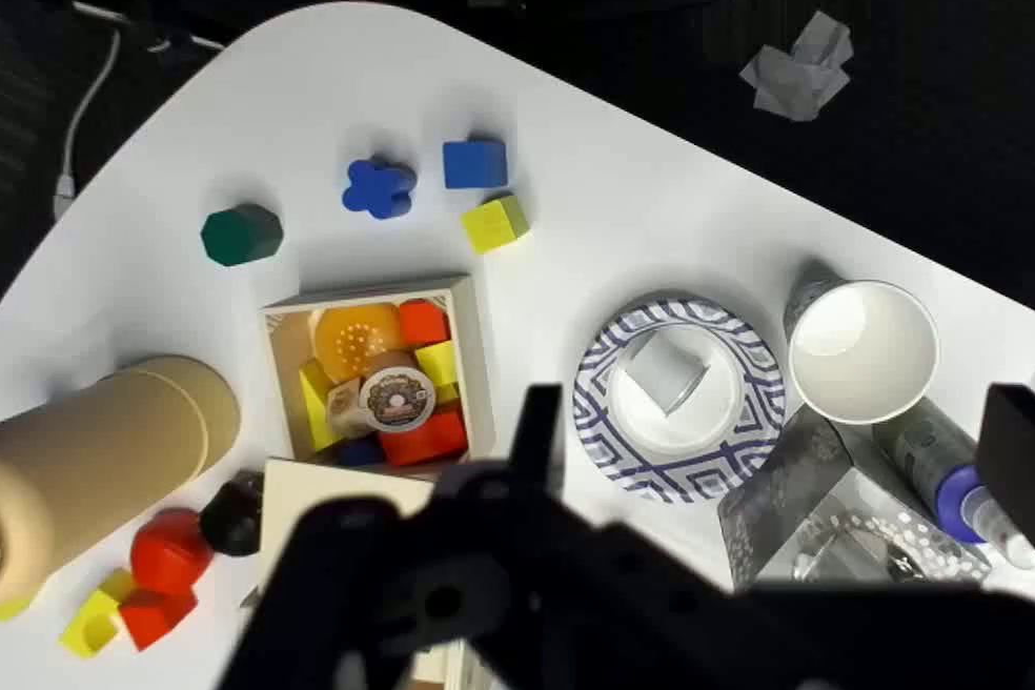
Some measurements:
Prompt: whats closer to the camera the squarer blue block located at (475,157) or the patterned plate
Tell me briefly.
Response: The squarer blue block.

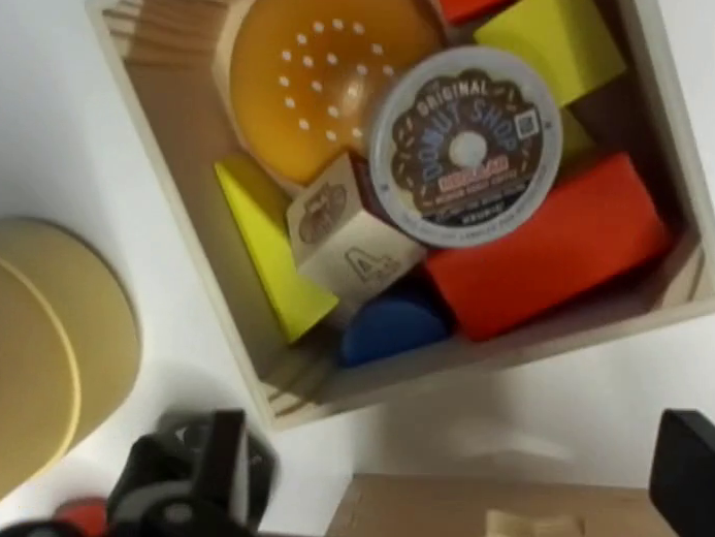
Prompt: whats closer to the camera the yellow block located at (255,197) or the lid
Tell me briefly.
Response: The lid.

